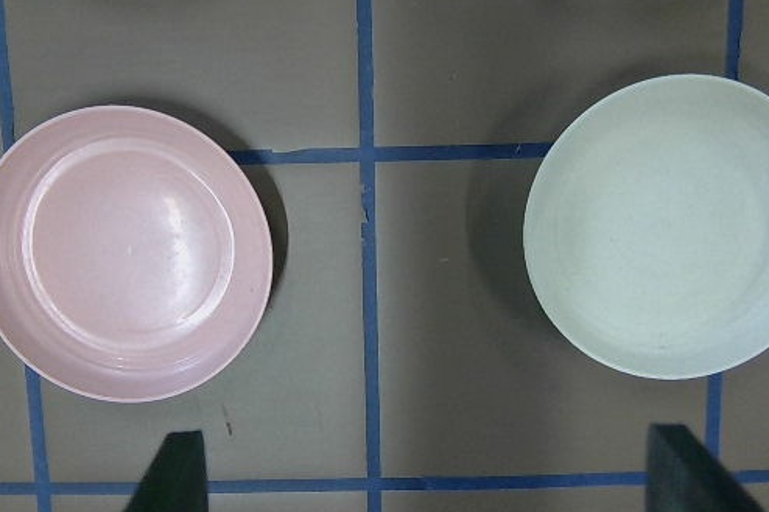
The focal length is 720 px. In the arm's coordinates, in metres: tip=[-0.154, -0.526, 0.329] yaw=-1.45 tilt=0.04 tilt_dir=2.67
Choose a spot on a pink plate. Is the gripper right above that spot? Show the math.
Pink plate: pixel (123, 252)
Going straight down, the gripper lands at: (394, 202)
Offset right in the picture ≈ -0.188 m
Offset up in the picture ≈ -0.035 m
Picture right, in the arm's axes = (cos(yaw), sin(yaw)) = (cos(-1.45), sin(-1.45)) = (0.121, -0.993)
Picture up, in the arm's axes = (-sin(yaw), cos(yaw)) = (0.993, 0.121)
Move = offset right · picture right + offset up · picture up = -0.188 · (0.121, -0.993) + (-0.035) · (0.993, 0.121) = (-0.058, 0.182) m
New position = tip + move = (-0.154, -0.526) + (-0.058, 0.182) = (-0.212, -0.344) m
Distance to move = √((-0.058)² + 0.182²) = 0.191 m
Lined up (within 0.02 m)? 0.191 ≥ 0.02, so no
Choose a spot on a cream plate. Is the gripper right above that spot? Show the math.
Cream plate: pixel (681, 223)
Going straight down, the gripper lands at: (394, 202)
Offset right in the picture ≈ 0.193 m
Offset up in the picture ≈ -0.015 m
Picture right, in the arm's axes = (cos(yaw), sin(yaw)) = (cos(-1.45), sin(-1.45)) = (0.121, -0.993)
Picture up, in the arm's axes = (-sin(yaw), cos(yaw)) = (0.993, 0.121)
Move = offset right · picture right + offset up · picture up = 0.193 · (0.121, -0.993) + (-0.015) · (0.993, 0.121) = (0.008, -0.193) m
New position = tip + move = (-0.154, -0.526) + (0.008, -0.193) = (-0.146, -0.719) m
Distance to move = √(0.008² + (-0.193)²) = 0.193 m
Lined up (within 0.02 m)? 0.193 ≥ 0.02, so no
